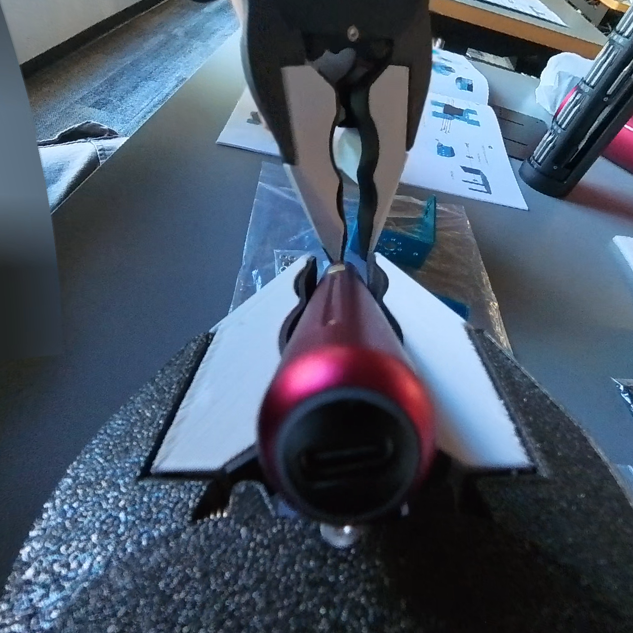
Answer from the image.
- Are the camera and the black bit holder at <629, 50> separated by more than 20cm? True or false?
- true
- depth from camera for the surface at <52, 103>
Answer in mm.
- 1593mm
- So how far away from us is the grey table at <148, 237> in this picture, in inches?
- 9.2in
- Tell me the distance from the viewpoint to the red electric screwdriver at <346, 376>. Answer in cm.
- 4.9cm
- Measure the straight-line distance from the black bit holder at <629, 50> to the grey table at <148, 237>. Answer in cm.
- 37.5cm
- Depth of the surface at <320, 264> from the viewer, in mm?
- 240mm
